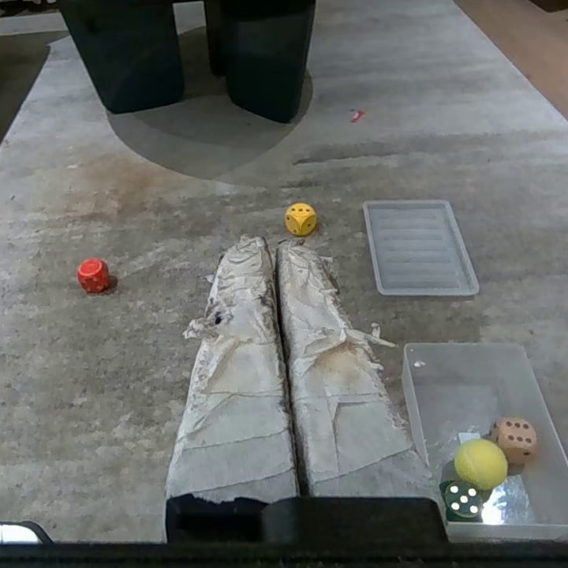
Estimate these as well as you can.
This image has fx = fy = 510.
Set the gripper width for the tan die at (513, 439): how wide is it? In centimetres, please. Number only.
5.6
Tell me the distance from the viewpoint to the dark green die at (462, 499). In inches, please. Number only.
25.8
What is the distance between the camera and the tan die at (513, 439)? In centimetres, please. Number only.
70.3
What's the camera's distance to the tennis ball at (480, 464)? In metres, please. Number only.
0.682
